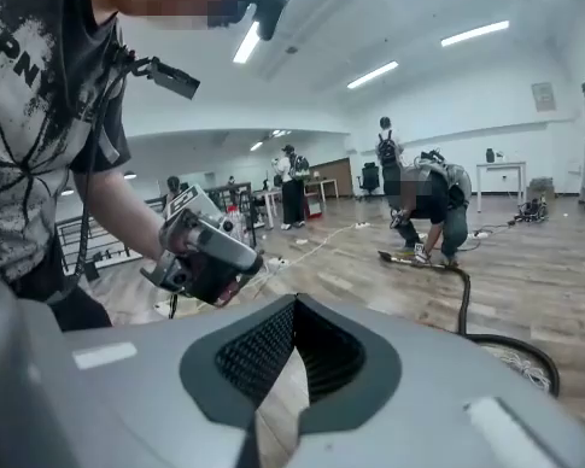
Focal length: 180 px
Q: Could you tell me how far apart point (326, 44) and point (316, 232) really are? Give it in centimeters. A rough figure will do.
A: 370
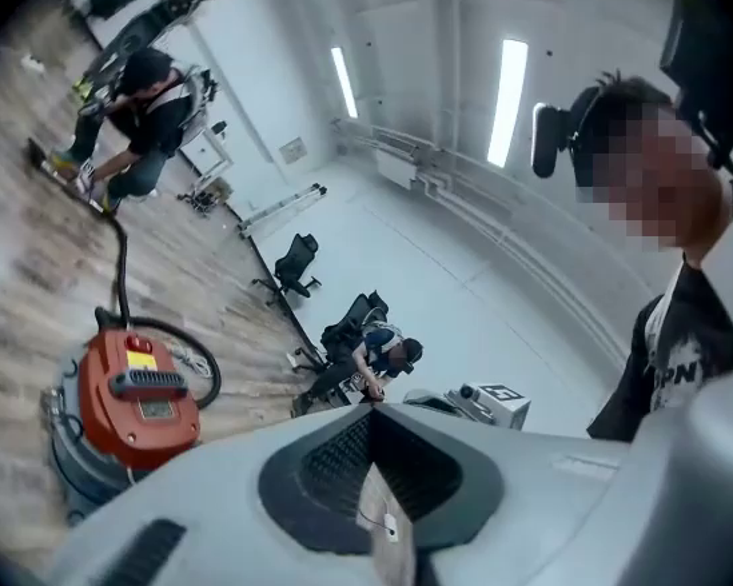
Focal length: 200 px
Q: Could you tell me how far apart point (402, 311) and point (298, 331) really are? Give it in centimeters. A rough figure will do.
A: 152
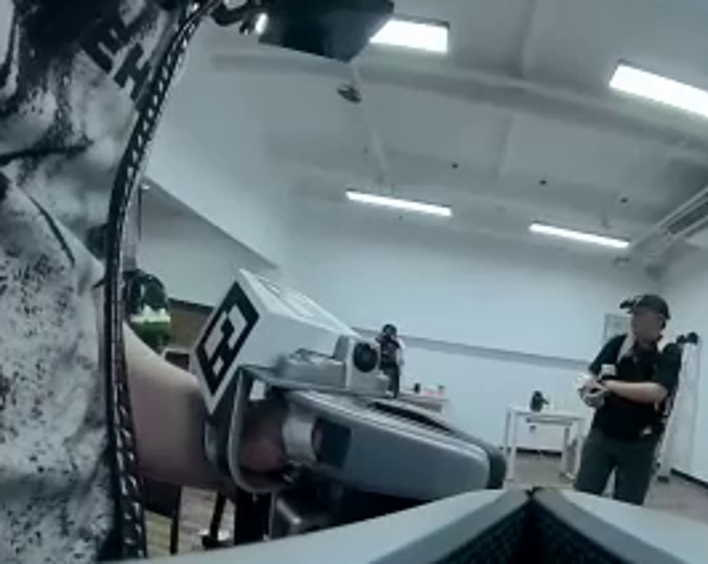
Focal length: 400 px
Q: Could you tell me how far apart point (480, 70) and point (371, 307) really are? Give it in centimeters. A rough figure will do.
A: 374
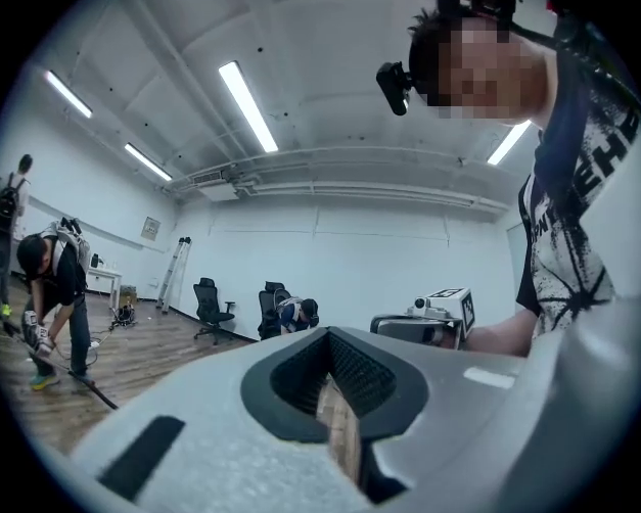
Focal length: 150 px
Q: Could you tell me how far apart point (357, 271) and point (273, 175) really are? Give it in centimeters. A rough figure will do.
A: 267
